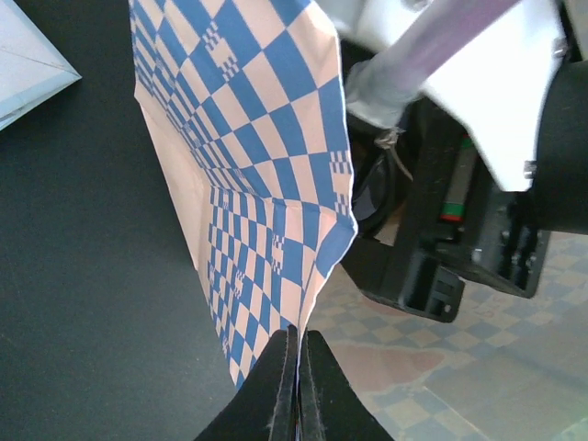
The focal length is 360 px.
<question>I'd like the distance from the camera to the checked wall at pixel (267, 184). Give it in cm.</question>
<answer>13.9cm</answer>
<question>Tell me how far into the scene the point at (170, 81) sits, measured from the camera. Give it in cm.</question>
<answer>17.0cm</answer>
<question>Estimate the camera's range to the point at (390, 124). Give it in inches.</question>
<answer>4.4in</answer>
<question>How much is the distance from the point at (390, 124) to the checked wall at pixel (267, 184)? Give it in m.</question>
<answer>0.051m</answer>
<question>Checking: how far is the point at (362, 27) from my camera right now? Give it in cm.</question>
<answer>8.1cm</answer>
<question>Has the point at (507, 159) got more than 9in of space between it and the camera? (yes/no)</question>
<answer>no</answer>
